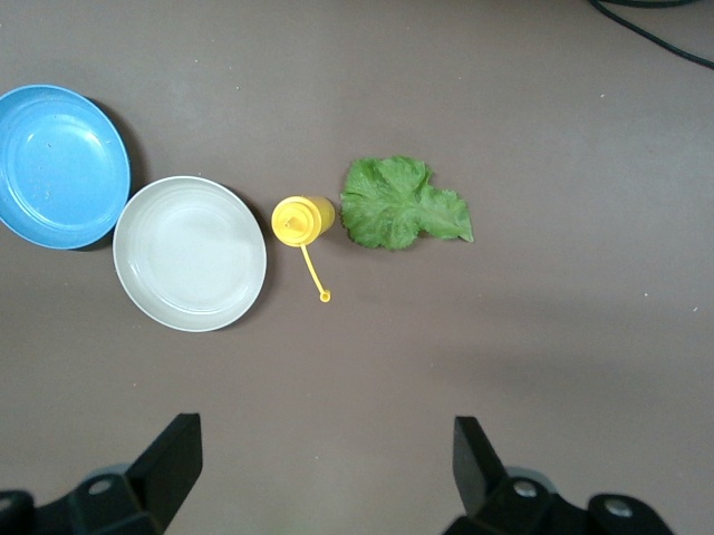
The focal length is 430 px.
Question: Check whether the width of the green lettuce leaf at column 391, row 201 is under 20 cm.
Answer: Yes

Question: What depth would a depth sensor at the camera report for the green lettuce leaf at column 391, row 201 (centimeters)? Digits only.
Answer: 51.9

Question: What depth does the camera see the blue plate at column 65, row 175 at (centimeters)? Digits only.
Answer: 55.0

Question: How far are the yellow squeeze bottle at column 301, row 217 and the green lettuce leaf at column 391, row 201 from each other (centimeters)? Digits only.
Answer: 16.1

